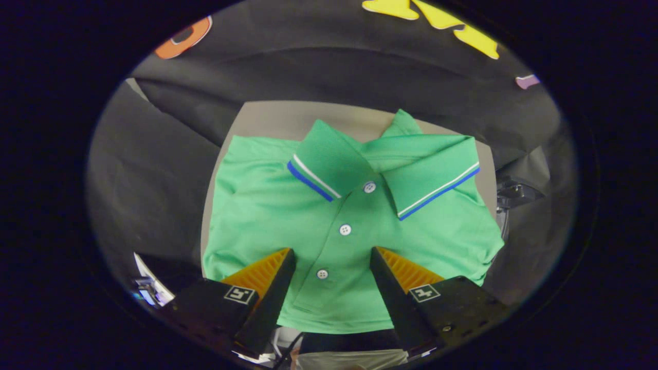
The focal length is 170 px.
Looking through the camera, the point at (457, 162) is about 10.9 cm away.
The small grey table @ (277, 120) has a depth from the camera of 13.7 cm.
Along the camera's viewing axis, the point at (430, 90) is 38.3 cm out.
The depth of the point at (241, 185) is 11.8 cm.
